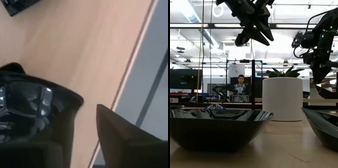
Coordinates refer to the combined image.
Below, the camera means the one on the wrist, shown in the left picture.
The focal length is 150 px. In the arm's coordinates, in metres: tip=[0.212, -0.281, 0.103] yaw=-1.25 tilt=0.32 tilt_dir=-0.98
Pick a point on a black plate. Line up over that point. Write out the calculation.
Black plate: pixel (8, 107)
Spot straight below the gripper: (63, 86)
Error right in the image ~ -0.054 m
Error up in the image ~ 0.002 m
Image right, in the arm's axes = (cos(yaw), sin(yaw)) = (cos(-1.25), sin(-1.25)) = (0.315, -0.949)
Image up, in the arm's axes = (-sin(yaw), cos(yaw)) = (0.949, 0.315)
Move = error right * image right + error up * image up = -0.054 * (0.315, -0.949) + 0.002 * (0.949, 0.315) = (-0.015, 0.052) m
Goal = tip + move = (0.212, -0.281) + (-0.015, 0.052) = (0.197, -0.229) m
Length of the move = sqrt((-0.015)**2 + 0.052**2) = 0.054 m
Already lined up (within 0.02 m)? 0.054 >= 0.02, so no
